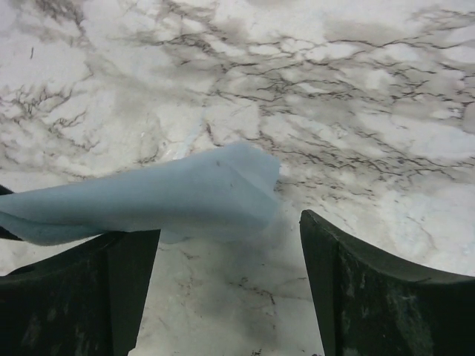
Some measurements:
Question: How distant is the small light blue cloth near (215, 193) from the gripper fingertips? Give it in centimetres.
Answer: 2.8 centimetres.

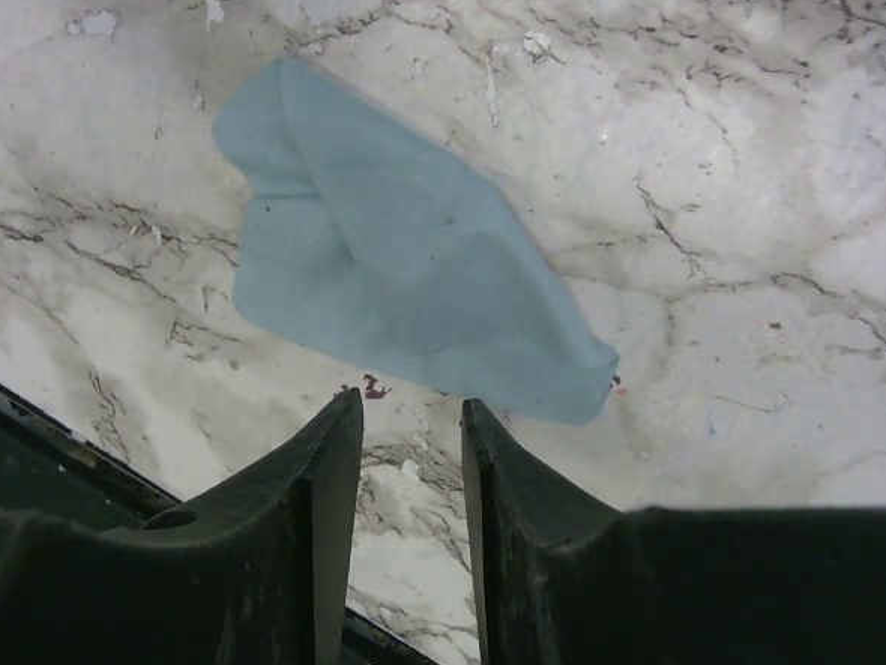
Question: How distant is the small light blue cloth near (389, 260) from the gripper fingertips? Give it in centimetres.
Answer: 6.5 centimetres.

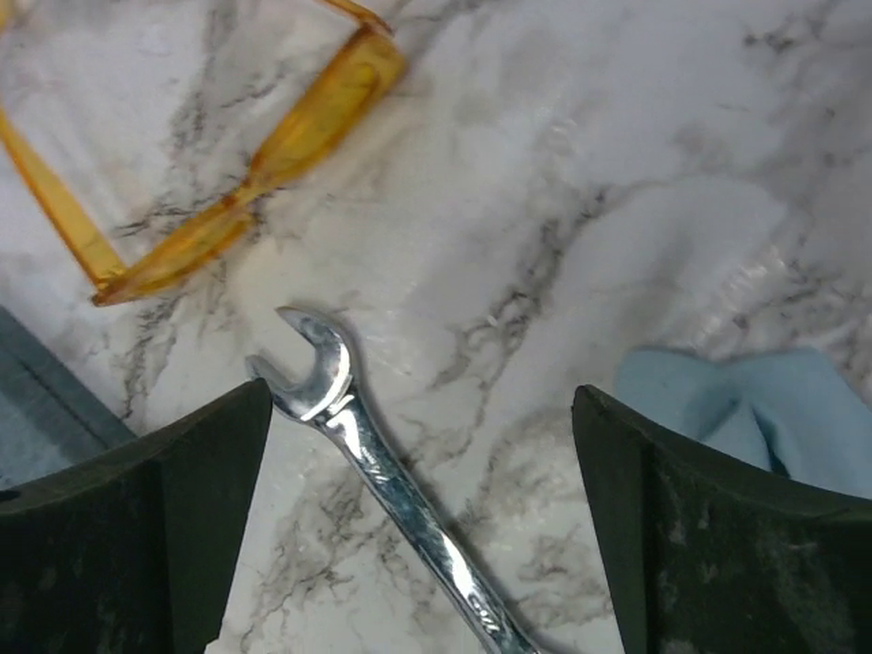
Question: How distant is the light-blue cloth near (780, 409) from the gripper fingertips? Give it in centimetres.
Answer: 12.7 centimetres.

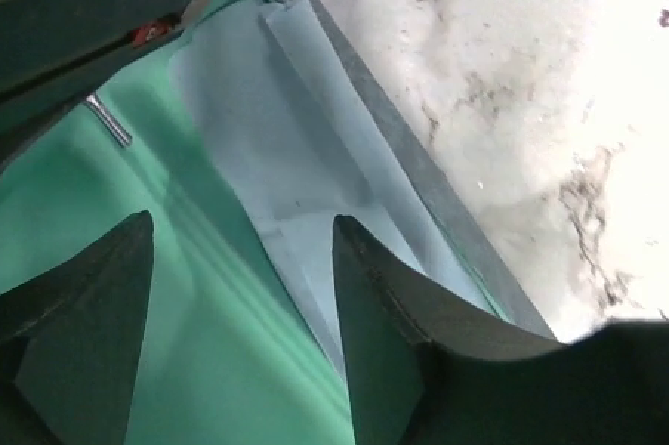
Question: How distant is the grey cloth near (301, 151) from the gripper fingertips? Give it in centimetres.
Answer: 4.7 centimetres.

